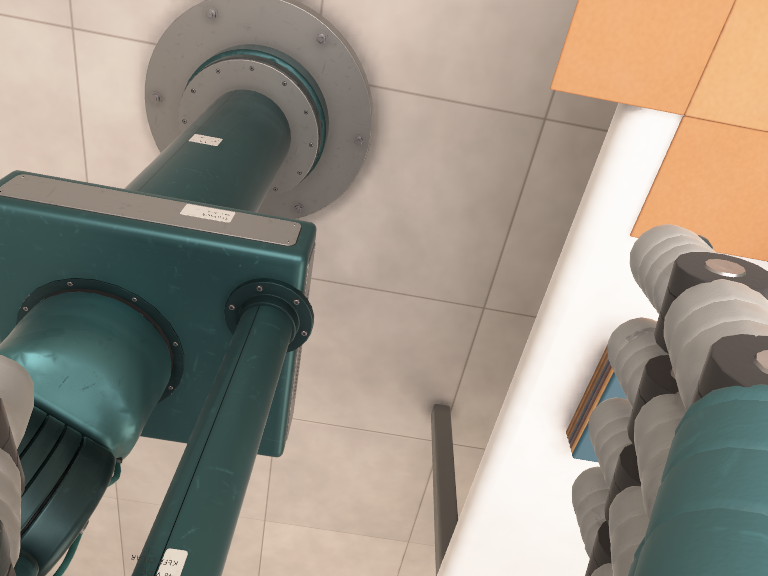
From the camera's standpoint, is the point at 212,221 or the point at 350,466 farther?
the point at 350,466

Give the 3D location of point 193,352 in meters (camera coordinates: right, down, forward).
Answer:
(-0.202, 0.068, 0.641)

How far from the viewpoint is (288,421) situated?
71.0 centimetres

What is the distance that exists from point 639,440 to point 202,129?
3.074ft

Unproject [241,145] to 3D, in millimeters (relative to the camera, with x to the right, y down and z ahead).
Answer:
(-223, -223, 945)

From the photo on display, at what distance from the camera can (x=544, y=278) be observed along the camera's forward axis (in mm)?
1504

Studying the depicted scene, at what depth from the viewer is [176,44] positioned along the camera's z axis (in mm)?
1200

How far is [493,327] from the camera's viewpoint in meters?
1.590

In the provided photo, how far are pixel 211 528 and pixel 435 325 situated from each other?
1240 millimetres

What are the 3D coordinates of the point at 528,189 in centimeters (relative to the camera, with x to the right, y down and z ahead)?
(33.0, -22.5, 138.0)

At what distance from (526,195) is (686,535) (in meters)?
1.387

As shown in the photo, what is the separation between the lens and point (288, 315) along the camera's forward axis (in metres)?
0.585

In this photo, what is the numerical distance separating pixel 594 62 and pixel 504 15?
0.727 m

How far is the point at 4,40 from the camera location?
125.5 cm

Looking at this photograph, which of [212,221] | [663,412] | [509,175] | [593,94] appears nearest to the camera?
[663,412]

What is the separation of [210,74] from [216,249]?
0.693m

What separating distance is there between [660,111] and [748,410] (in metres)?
0.575

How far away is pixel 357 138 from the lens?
1.277 m

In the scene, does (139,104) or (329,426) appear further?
(329,426)

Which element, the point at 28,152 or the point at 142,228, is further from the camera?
the point at 28,152

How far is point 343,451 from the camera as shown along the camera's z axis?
1.865m

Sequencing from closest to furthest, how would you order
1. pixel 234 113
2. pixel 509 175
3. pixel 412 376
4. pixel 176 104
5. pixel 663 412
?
pixel 663 412 < pixel 234 113 < pixel 176 104 < pixel 509 175 < pixel 412 376

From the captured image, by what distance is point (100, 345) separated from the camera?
554mm
